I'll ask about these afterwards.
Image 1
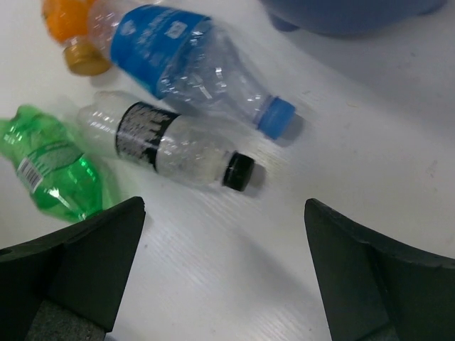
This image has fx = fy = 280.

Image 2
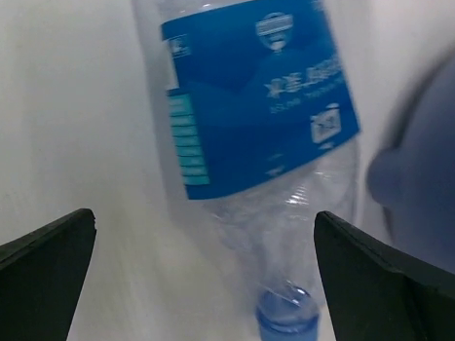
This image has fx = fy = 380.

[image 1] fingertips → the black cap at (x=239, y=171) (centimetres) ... 7
